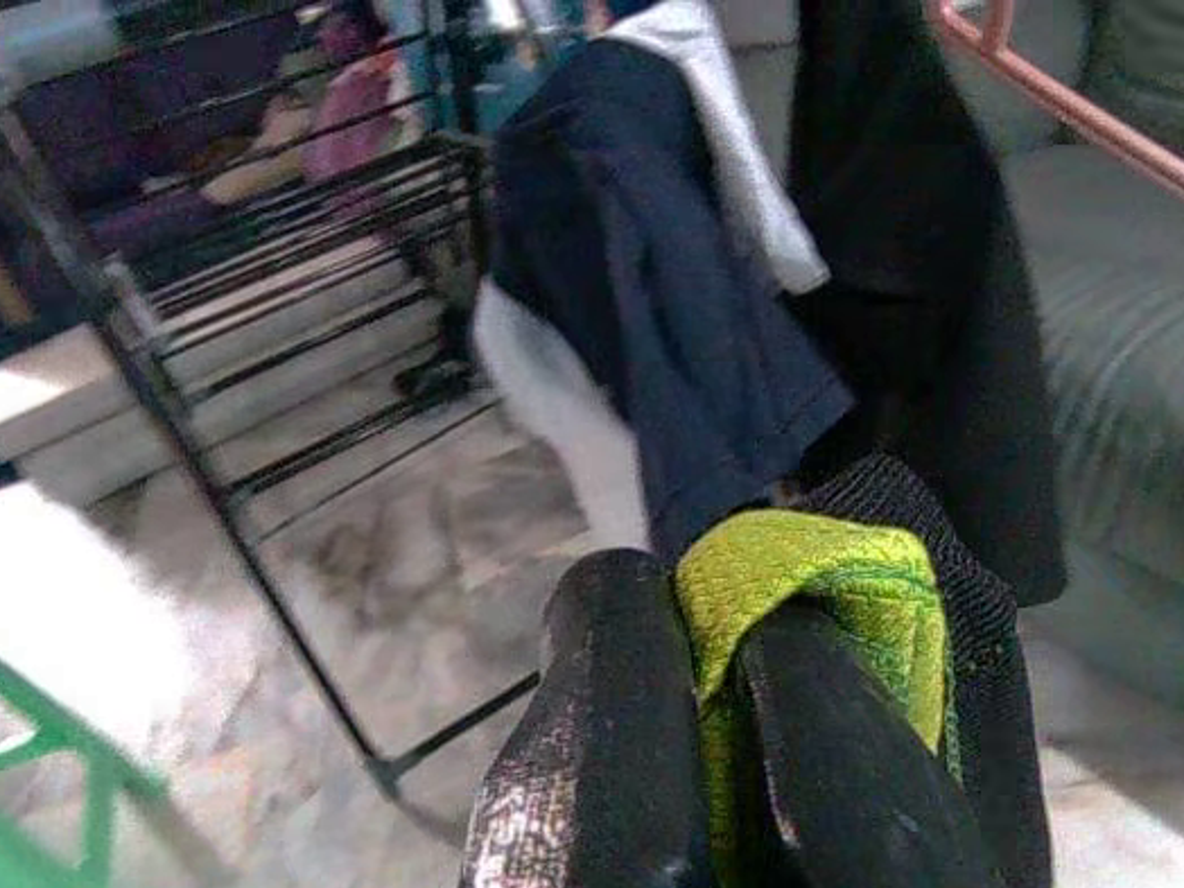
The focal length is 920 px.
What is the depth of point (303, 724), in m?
1.032
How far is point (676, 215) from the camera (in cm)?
41.8
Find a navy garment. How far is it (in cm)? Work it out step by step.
Position in the image: (611, 247)
Edge pixels: (538, 96), (772, 482)
Size in pixels = √((772 − 538)² + (482 − 96)²) = 451 px
Real size ≈ 21.6 cm
Distance = focal length × real size / size in pixels = 920 × 21.6 / 451 = 44.1 cm
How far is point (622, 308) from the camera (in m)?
0.415
